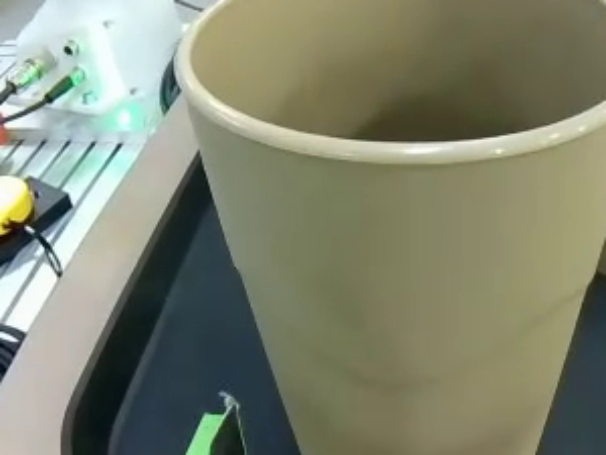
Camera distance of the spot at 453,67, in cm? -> That's 17.2 centimetres.
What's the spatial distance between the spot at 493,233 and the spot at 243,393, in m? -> Best guess: 0.182 metres.
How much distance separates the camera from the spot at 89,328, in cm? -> About 30.3 centimetres.
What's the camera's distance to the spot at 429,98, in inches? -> I'd estimate 7.0 inches.
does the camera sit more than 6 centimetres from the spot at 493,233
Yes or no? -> yes
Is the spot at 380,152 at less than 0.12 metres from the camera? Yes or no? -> yes
